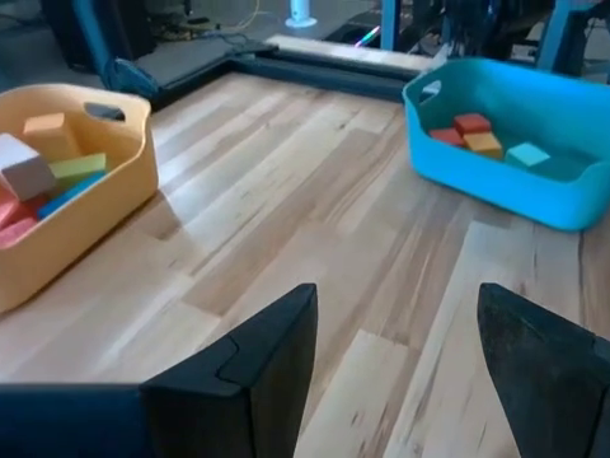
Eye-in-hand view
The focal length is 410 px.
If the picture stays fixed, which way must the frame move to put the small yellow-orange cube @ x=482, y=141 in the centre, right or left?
right
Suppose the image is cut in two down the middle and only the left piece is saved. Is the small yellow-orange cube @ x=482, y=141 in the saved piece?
no
